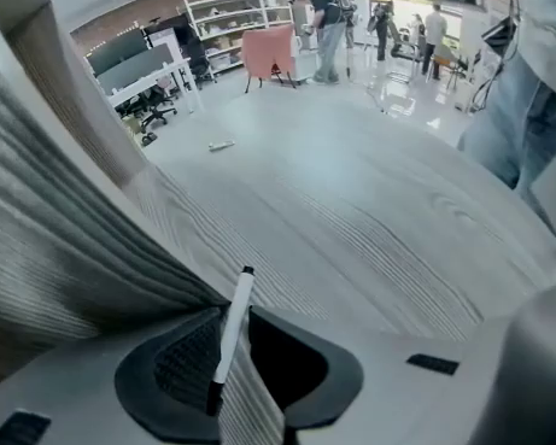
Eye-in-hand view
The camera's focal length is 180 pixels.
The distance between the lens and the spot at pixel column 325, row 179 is 7.1 in.
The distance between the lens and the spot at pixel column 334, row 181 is 7.0 in.
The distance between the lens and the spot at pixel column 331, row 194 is 6.6 in.
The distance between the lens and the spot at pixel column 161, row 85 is 72.2 in.
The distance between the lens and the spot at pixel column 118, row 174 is 8.3 in.
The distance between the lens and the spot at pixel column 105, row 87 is 39.6 in.
